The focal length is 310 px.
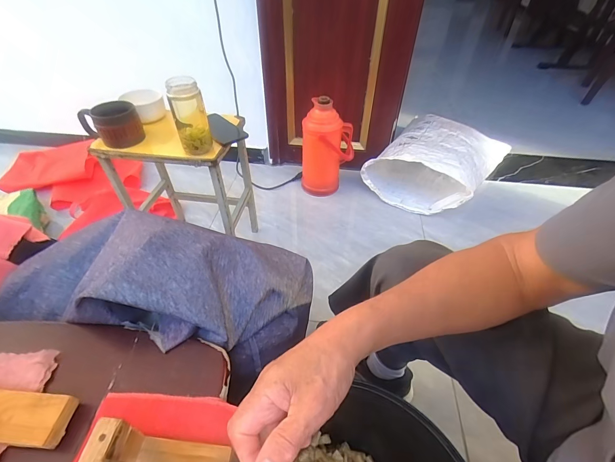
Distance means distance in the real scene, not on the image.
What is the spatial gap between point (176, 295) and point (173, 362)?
0.081 metres

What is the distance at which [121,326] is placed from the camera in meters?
0.413

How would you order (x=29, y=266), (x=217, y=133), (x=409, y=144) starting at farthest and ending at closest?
(x=409, y=144) > (x=217, y=133) > (x=29, y=266)

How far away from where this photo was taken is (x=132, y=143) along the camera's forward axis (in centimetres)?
73.8

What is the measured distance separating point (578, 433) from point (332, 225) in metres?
0.915

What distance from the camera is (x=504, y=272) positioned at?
0.319 meters

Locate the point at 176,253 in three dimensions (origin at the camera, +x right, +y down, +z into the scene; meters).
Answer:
(-0.178, 0.030, 0.420)

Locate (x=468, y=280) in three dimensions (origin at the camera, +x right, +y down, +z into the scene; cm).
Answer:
(16.5, 5.1, 31.8)

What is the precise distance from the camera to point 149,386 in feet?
1.171

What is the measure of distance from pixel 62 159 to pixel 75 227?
0.379 metres

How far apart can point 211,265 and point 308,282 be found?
0.630 ft

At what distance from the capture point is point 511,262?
32.2 centimetres

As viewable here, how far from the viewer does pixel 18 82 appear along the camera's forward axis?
142.7 centimetres

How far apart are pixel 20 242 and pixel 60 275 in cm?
15.3

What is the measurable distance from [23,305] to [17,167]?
1.194 meters

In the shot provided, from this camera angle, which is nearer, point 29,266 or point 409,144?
point 29,266

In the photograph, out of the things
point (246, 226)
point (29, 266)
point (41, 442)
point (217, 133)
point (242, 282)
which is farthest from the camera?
point (246, 226)

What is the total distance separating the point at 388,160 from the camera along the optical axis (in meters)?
1.207

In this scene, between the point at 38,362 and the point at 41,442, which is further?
the point at 38,362

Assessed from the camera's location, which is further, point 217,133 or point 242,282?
point 217,133

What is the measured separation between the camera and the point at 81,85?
1.448 meters

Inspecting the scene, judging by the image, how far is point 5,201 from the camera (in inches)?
44.38

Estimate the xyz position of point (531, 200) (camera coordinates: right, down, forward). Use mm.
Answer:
(959, -133, 1327)
